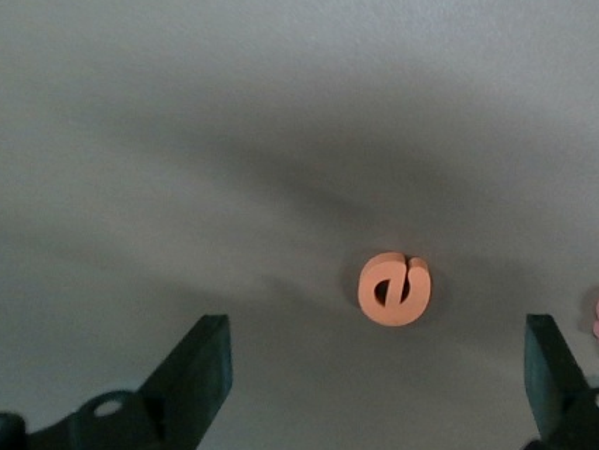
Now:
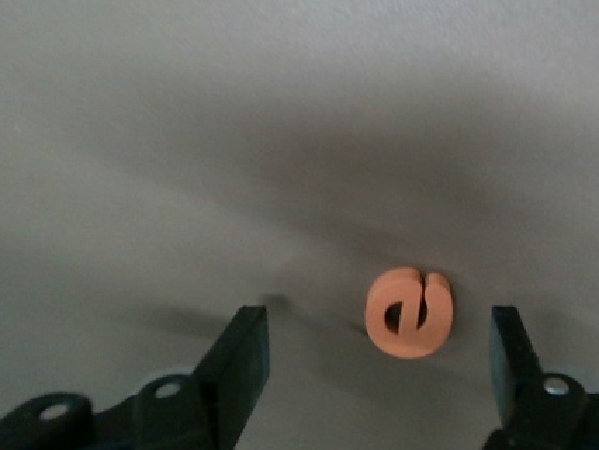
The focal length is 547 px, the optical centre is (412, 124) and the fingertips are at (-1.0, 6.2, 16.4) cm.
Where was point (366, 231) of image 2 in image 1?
[360, 219]
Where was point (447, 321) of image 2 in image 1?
[426, 296]
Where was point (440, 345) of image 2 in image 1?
[419, 316]
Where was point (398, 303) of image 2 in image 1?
[386, 281]
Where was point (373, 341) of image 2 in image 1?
[364, 311]
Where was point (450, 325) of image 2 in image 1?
[428, 300]
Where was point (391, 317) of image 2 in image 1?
[379, 292]
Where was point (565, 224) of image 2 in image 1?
[526, 221]
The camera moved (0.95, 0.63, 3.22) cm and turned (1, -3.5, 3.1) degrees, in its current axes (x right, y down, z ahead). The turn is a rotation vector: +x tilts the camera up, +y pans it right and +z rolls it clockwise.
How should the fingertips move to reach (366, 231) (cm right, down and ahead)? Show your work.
Match in image 1: (360, 219)
Lens distortion: small
With the camera's turn undone = (360, 219) rotated by (-1, 3.5, -3.1) degrees = (399, 230)
Shift in x = 399 - 366 = 33 px
Pixels from centre = 399 - 412 = -13 px
Depth = (focal length × move right - pixels from centre × move ahead) / shift = (547 × 0.95 - (-13) × 3.22) / 33 = (519.65 - (-41.86)) / 33 = 561.51 / 33 = 17.0 cm
Right of the camera = (x - centre x) × depth / focal length = (366 - 412) × 17.0 / 547 = -1.4 cm
Down from the camera = (y - centre y) × depth / focal length = (231 - 124) × 17.0 / 547 = 3.3 cm
Offset = (right, down, depth) - fingertips = (-1.4, 3.3, 17.0) - (-1.0, 6.2, 16.4) = (-0.4, -2.9, 0.6) cm
Between the fingers? no
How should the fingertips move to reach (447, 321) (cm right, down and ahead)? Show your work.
Match in image 1: (426, 296)
Lens distortion: small
With the camera's turn undone = (426, 296) rotated by (-1, 3.5, -3.1) degrees = (469, 305)
Shift in x = 469 - 447 = 22 px
Pixels from centre = 469 - 412 = 57 px
Depth = (focal length × move right - pixels from centre × move ahead) / shift = (547 × 0.95 - 57 × 3.22) / 22 = (519.65 - 183.54) / 22 = 336.11 / 22 = 15.3 cm
Right of the camera = (x - centre x) × depth / focal length = (447 - 412) × 15.3 / 547 = 1.0 cm
Down from the camera = (y - centre y) × depth / focal length = (321 - 124) × 15.3 / 547 = 5.5 cm
Offset = (right, down, depth) - fingertips = (1.0, 5.5, 15.3) - (-1.0, 6.2, 16.4) = (2.0, -0.7, -1.1) cm
Between the fingers? maybe
